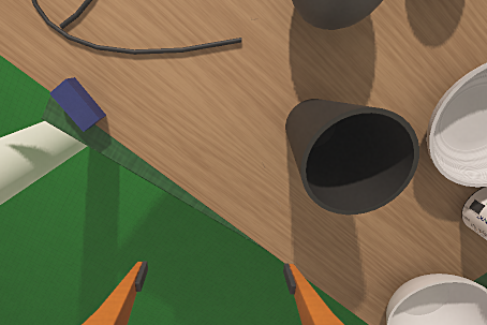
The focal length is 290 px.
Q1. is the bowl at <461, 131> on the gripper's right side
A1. Yes

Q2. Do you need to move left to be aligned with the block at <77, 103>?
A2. Yes

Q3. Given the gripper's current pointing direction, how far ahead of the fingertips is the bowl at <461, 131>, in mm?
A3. 152 mm or so.

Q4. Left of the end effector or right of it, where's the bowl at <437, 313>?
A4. My answer: right.

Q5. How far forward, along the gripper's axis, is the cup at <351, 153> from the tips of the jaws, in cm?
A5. 11.4 cm in the pointing direction.

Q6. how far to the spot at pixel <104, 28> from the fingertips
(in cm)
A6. It measures 21.9 cm.

